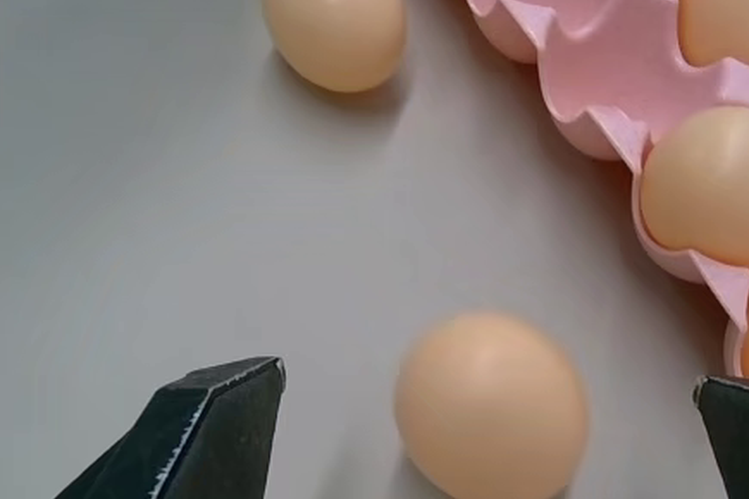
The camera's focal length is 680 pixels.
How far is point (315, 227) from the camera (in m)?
0.18
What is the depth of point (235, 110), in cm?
19.9
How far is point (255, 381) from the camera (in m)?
0.09
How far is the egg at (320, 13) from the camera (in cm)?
18.8
